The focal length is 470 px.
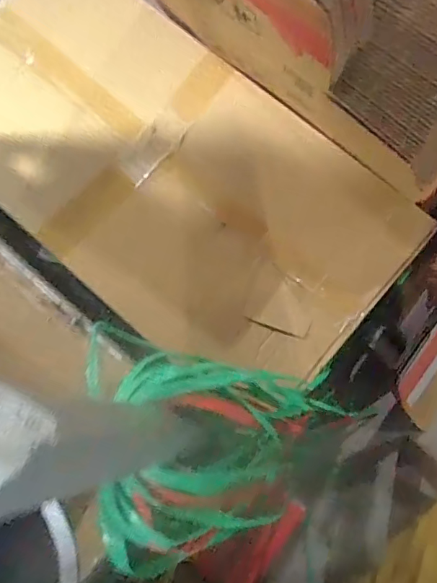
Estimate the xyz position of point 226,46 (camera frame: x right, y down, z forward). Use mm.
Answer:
(15, -275, 541)

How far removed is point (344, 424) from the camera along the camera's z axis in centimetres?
87.3

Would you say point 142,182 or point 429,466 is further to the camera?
point 429,466

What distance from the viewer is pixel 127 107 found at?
619mm

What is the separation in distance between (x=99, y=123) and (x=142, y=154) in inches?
2.49

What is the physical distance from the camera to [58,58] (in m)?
0.64

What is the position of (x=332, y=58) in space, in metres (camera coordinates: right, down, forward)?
(0.100, -0.196, 0.389)

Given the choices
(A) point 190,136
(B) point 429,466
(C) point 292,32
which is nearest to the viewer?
(C) point 292,32

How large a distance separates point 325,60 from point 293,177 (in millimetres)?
159

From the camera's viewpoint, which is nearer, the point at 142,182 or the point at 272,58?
the point at 272,58

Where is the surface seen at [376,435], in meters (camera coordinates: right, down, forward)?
(0.309, 0.279, 0.859)

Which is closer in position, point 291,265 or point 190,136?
point 291,265

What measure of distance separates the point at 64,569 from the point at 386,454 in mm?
762

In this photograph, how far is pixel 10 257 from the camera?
29.9cm

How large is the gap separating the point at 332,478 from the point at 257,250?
522 mm

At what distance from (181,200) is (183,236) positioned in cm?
4.6

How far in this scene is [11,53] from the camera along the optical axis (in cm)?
65.8

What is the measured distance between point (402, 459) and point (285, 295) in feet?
1.71

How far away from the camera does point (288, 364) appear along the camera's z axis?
1.535 ft

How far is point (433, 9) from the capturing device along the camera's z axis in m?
0.39

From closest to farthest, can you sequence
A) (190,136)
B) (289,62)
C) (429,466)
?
(289,62) < (190,136) < (429,466)

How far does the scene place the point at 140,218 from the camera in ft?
1.83

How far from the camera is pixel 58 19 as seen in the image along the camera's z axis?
694 millimetres
